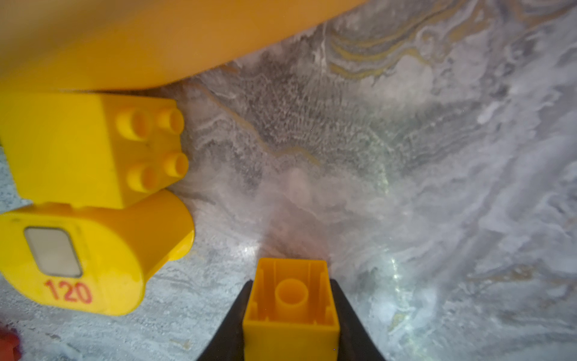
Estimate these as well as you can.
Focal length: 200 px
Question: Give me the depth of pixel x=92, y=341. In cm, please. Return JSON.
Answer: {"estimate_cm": 13.4}

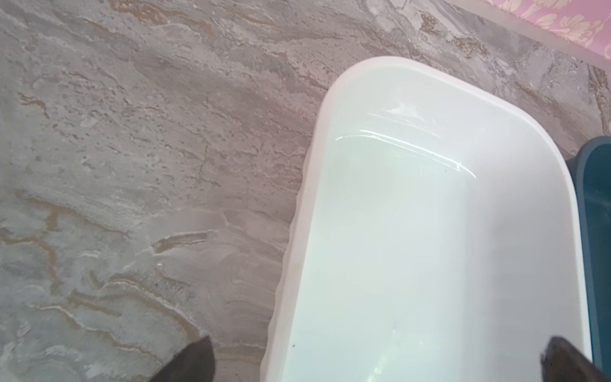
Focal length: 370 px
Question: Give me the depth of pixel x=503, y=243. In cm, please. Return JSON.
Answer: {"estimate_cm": 22.4}

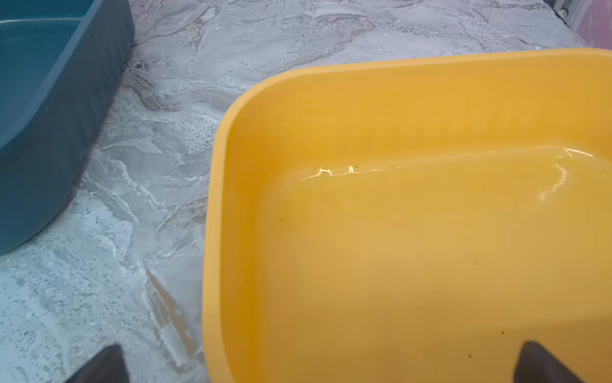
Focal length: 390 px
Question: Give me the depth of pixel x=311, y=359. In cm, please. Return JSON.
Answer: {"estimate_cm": 18.1}

